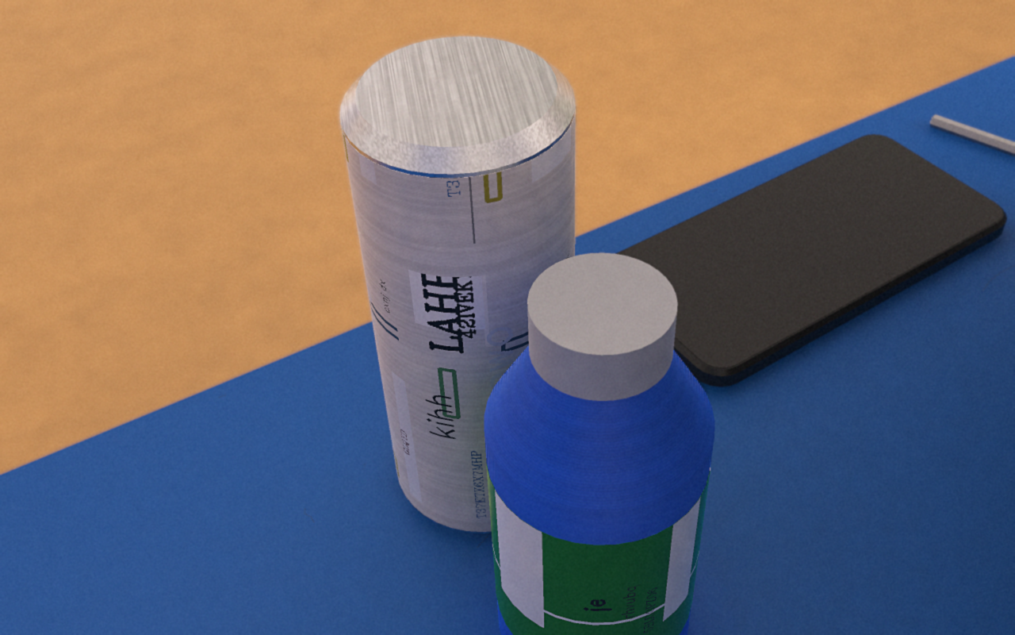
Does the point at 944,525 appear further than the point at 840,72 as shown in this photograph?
No

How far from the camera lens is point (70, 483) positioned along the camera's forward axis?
34.8 cm

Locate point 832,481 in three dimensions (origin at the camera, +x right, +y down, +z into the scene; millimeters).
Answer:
(96, 49, 338)

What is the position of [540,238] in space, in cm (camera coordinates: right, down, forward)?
(0.7, -1.8, 25.8)

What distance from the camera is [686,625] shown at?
292 mm

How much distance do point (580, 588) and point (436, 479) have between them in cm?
6.9

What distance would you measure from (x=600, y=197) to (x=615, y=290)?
1237 mm

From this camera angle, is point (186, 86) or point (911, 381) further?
point (186, 86)

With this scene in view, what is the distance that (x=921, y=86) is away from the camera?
1.614 metres

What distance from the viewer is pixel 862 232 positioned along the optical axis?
0.407 metres

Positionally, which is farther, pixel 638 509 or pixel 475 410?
pixel 475 410

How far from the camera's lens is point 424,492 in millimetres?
320

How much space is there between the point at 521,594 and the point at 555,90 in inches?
4.61

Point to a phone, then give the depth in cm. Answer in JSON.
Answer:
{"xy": [811, 253], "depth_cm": 40.0}

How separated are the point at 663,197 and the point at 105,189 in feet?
2.398

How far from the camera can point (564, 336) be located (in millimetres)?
222

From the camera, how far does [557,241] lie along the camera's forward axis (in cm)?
26.5

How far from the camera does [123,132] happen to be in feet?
5.250
